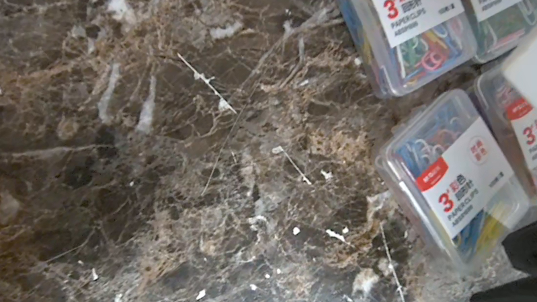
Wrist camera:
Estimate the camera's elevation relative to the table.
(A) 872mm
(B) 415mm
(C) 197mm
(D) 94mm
(C)
